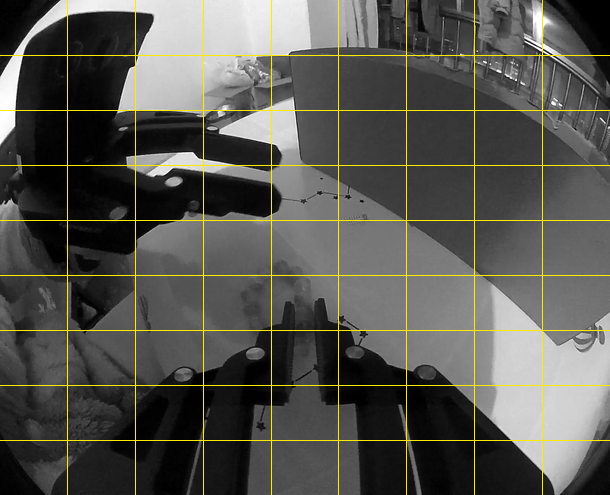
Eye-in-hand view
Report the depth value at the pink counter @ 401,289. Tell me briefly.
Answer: Around 137 mm.
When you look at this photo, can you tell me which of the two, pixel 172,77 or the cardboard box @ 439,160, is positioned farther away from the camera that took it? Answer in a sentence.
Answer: Pixel 172,77 is deeper.
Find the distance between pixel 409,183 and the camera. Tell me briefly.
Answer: Roughly 144 mm from the viewpoint.
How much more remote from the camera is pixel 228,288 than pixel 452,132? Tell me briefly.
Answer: 54 mm, approximately.
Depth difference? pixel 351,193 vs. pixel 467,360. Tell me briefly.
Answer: Roughly 90 mm.
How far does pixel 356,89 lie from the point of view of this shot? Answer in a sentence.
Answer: That's 123 mm.
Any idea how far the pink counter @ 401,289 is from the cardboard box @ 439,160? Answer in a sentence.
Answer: It comes to 83 mm.
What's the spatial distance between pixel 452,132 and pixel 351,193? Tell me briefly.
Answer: Around 106 mm, point to point.
